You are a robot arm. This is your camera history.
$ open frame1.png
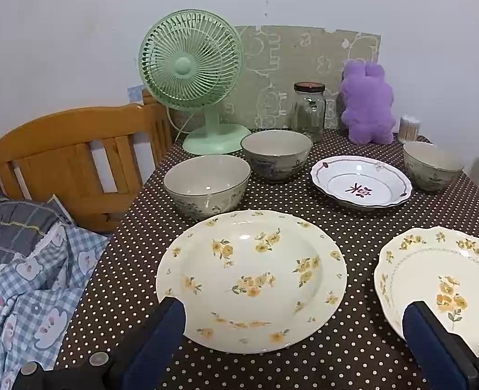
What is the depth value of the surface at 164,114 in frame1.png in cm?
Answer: Approximately 73.0 cm.
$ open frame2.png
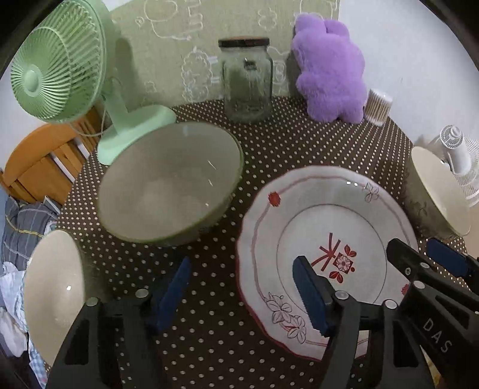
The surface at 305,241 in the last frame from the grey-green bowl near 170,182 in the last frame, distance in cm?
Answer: Just about 13.9 cm.
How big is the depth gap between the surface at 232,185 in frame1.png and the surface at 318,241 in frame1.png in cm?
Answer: My estimate is 11.2 cm.
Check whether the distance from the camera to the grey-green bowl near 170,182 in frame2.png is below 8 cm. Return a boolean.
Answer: False
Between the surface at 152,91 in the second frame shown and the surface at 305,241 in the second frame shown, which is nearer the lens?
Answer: The surface at 305,241 in the second frame shown is nearer.
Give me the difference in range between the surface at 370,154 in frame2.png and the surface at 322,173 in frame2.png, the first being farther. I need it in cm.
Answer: Roughly 6.0 cm.
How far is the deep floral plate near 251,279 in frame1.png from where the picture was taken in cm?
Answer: Approximately 31.6 cm.
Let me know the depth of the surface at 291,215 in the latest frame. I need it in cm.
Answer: The depth is 16.6 cm.
